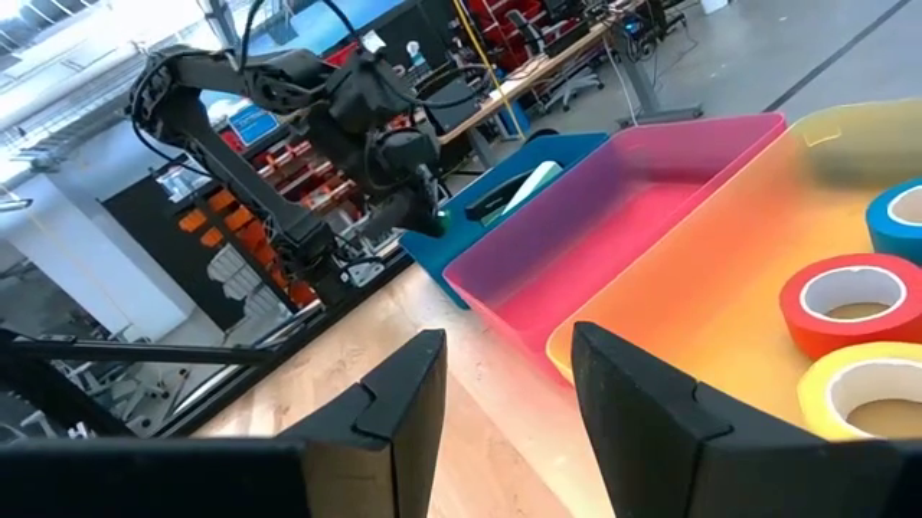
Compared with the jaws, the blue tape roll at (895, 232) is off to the right.
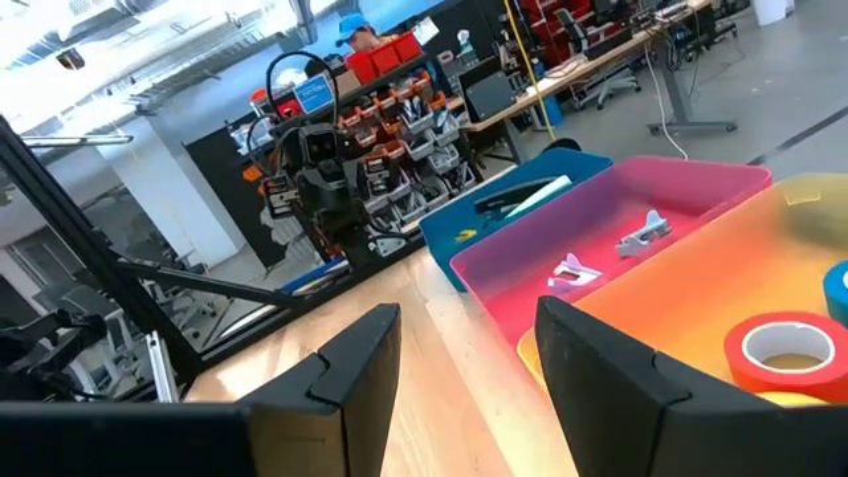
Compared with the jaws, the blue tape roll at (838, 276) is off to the right.
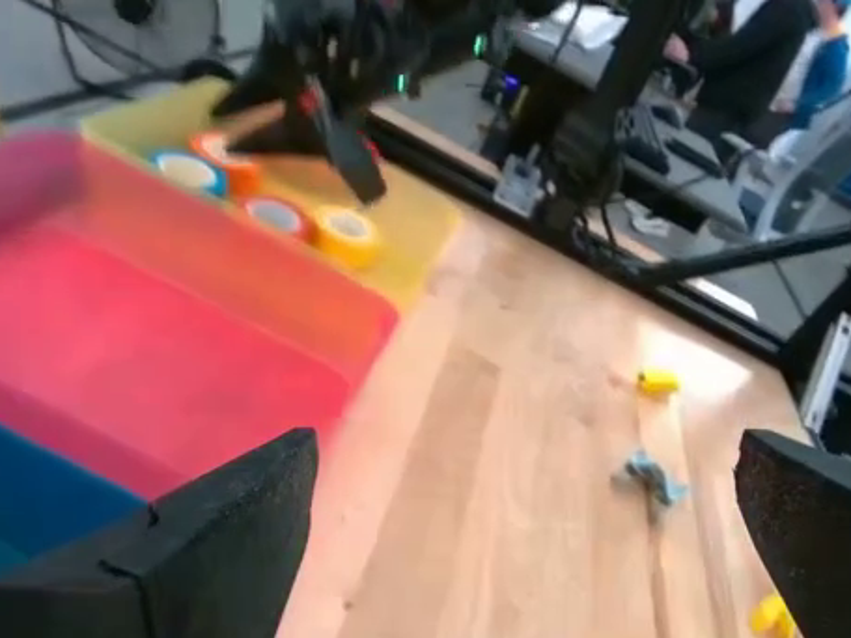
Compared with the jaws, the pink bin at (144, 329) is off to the left.
